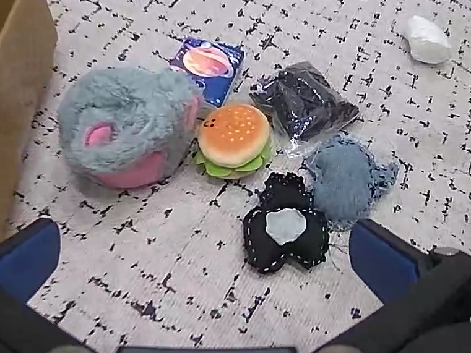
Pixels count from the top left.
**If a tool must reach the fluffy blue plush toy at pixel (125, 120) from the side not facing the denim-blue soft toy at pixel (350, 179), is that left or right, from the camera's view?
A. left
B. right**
A

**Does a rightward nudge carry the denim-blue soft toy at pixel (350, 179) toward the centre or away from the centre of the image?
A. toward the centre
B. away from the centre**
B

